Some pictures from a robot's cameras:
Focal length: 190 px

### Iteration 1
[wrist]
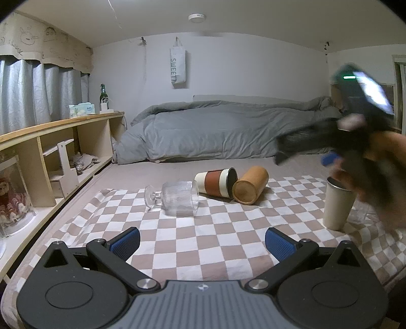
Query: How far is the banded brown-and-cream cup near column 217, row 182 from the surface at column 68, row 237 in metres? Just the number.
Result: 0.422
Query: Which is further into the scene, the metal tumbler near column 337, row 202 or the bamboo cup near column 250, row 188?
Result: bamboo cup
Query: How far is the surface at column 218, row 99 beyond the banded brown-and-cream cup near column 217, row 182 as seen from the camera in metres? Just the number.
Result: 0.920

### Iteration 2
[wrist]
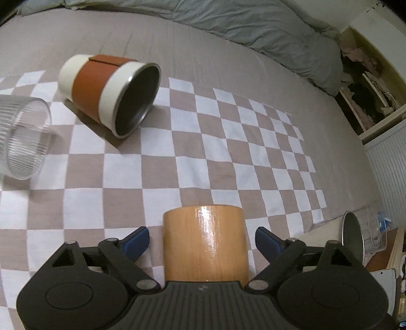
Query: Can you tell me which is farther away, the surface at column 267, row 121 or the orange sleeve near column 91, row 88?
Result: surface at column 267, row 121

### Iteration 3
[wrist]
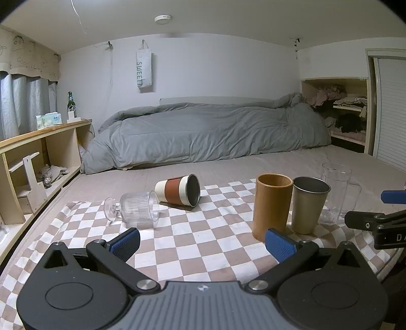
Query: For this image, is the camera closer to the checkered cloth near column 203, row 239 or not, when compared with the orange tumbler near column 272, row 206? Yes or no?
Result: no
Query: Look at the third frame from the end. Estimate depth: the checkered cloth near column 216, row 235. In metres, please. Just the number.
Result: 0.366
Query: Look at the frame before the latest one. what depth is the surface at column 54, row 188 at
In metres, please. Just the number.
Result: 0.140
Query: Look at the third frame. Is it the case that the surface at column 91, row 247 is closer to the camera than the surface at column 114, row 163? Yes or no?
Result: yes
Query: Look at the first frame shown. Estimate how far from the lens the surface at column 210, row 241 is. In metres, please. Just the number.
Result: 0.349
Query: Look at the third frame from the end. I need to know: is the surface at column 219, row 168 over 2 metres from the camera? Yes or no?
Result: no
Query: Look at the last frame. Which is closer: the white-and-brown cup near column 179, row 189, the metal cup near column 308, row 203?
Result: metal cup
